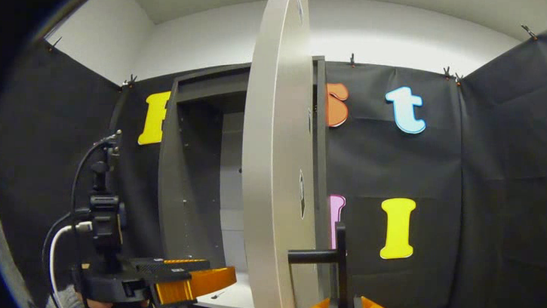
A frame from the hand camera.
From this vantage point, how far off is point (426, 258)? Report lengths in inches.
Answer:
Around 34.3 in.
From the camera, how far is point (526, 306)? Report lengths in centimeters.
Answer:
Around 32.9 cm.
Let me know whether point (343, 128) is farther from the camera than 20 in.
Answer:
Yep.
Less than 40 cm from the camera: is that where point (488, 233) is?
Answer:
Nope.
